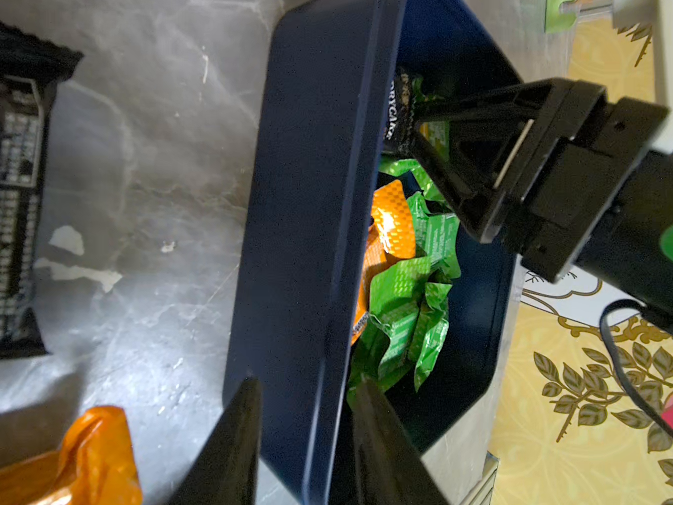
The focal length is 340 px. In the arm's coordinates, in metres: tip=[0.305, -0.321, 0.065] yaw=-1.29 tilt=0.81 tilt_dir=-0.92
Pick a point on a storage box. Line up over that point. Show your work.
Storage box: at (314, 177)
Where the gripper would land: (202, 320)
Gap right in the image: about 0.025 m
Gap up in the image: about 0.055 m
Image right, in the arm's axes = (cos(yaw), sin(yaw)) = (cos(-1.29), sin(-1.29)) = (0.277, -0.961)
Image up, in the arm's axes = (-sin(yaw), cos(yaw)) = (0.961, 0.277)
Move = gap right * image right + gap up * image up = 0.025 * (0.277, -0.961) + 0.055 * (0.961, 0.277) = (0.060, -0.009) m
New position = tip + move = (0.305, -0.321) + (0.060, -0.009) = (0.365, -0.330) m
Distance to move = sqrt(0.060^2 + (-0.009)^2) = 0.061 m
Lined up already (within 0.02 m)? 0.061 >= 0.02, so no
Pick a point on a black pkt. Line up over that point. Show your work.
Black pkt: at (397, 115)
Where the gripper would land: (202, 320)
Gap right in the image: about 0.102 m
Gap up in the image: about 0.078 m
Image right, in the arm's axes = (cos(yaw), sin(yaw)) = (cos(-1.29), sin(-1.29)) = (0.277, -0.961)
Image up, in the arm's axes = (-sin(yaw), cos(yaw)) = (0.961, 0.277)
Move = gap right * image right + gap up * image up = 0.102 * (0.277, -0.961) + 0.078 * (0.961, 0.277) = (0.103, -0.076) m
New position = tip + move = (0.305, -0.321) + (0.103, -0.076) = (0.408, -0.397) m
Distance to move = sqrt(0.103^2 + (-0.076)^2) = 0.128 m
Lined up already (within 0.02 m)? 0.128 >= 0.02, so no
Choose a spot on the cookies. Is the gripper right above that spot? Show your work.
Cookies: at (407, 312)
Where the gripper would land: (202, 320)
Gap right in the image: about 0.111 m
Gap up in the image: about -0.026 m (measured in the arm's xy plane; from this camera angle, the point appears above the landing spot)
Image right, in the arm's axes = (cos(yaw), sin(yaw)) = (cos(-1.29), sin(-1.29)) = (0.277, -0.961)
Image up, in the arm's axes = (-sin(yaw), cos(yaw)) = (0.961, 0.277)
Move = gap right * image right + gap up * image up = 0.111 * (0.277, -0.961) + (-0.026) * (0.961, 0.277) = (0.006, -0.114) m
New position = tip + move = (0.305, -0.321) + (0.006, -0.114) = (0.311, -0.435) m
Distance to move = sqrt(0.006^2 + (-0.114)^2) = 0.114 m
Lined up (within 0.02 m)? 0.114 >= 0.02, so no
